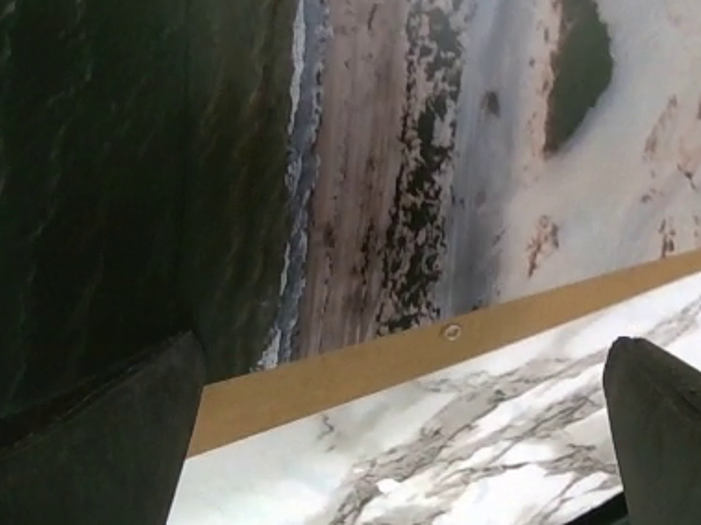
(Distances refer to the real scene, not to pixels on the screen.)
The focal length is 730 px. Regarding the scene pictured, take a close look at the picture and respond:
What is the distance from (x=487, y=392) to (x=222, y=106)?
113 mm

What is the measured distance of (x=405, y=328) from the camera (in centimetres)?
16.9

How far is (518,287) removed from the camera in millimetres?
172

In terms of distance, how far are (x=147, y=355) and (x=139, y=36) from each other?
2.13 inches

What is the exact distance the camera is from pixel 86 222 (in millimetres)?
133

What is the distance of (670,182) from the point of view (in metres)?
0.168

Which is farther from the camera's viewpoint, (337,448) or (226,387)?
(337,448)

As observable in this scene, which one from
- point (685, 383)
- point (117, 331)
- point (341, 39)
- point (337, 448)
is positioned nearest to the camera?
point (685, 383)

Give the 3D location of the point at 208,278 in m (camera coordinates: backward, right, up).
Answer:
(-0.146, -0.028, -0.003)

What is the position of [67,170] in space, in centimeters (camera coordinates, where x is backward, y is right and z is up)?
(-12.7, -4.7, 1.5)

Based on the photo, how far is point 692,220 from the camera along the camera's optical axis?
178 millimetres

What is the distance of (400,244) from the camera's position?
0.510 ft

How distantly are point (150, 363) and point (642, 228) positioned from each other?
0.118 meters

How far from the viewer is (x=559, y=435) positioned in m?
0.222

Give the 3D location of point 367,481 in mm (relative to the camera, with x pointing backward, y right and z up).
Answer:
(-206, 5, -62)

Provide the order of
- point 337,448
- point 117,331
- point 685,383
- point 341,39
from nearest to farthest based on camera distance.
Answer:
point 685,383 < point 341,39 < point 117,331 < point 337,448

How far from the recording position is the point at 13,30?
11.3cm

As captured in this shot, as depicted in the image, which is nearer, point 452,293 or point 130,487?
point 130,487

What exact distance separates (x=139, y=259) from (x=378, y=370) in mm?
63

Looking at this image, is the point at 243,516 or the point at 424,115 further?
the point at 243,516

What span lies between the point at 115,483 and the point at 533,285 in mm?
103

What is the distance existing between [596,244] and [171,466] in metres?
0.107

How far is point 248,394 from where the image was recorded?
0.167 meters
